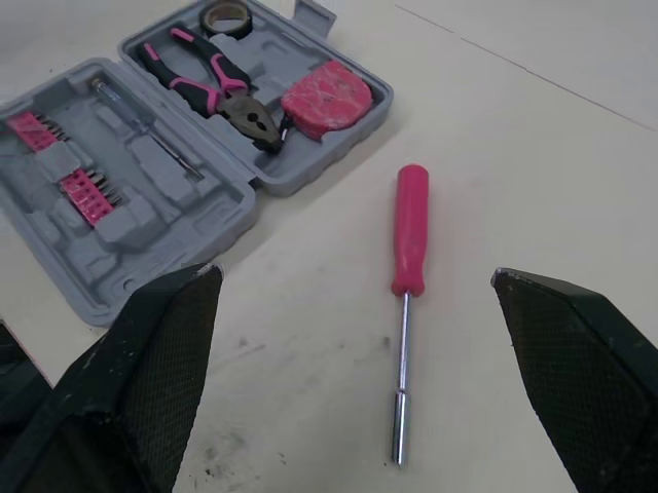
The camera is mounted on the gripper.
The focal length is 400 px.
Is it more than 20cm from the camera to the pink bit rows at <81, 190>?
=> Yes
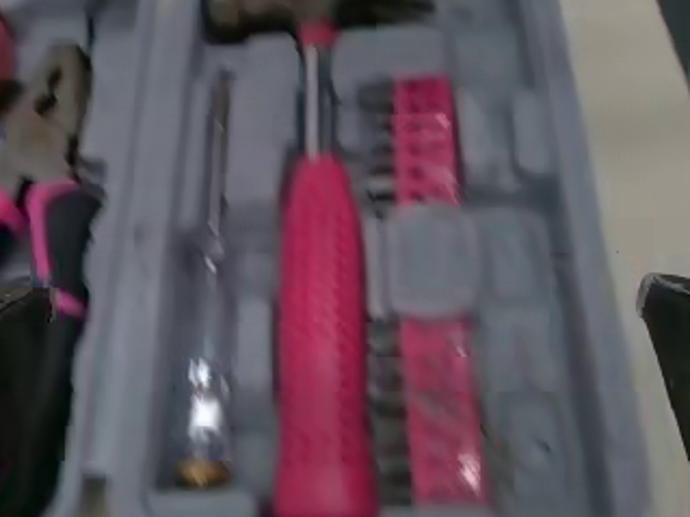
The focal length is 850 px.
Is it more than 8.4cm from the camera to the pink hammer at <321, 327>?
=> Yes
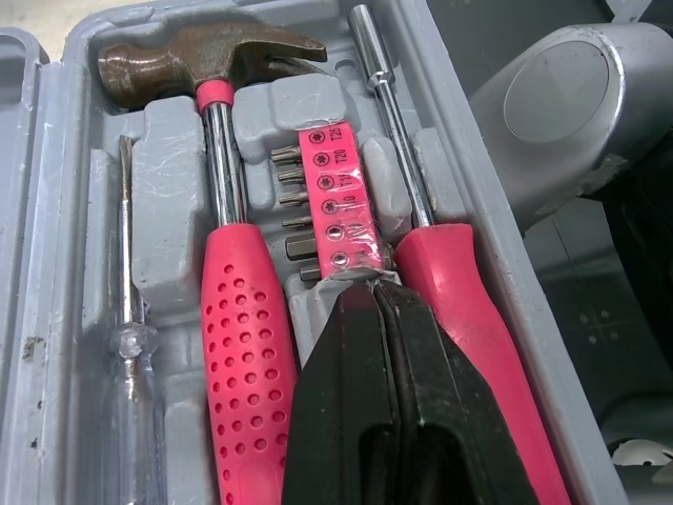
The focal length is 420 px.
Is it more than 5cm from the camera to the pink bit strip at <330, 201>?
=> Yes
